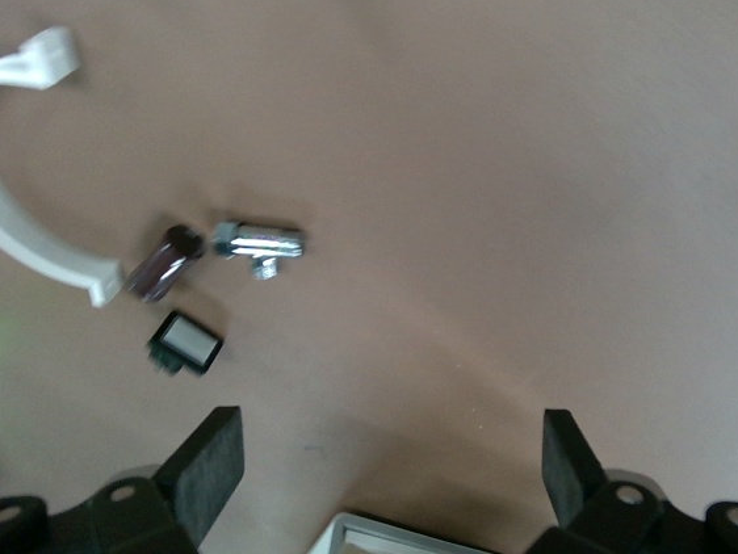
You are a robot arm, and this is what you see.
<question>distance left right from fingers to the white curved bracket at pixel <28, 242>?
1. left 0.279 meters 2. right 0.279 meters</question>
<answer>1</answer>
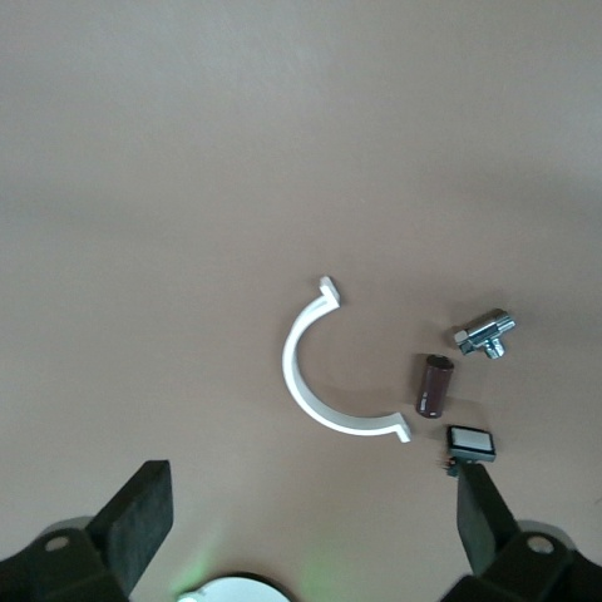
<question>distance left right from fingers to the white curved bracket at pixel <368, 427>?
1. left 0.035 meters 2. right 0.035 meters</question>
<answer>2</answer>
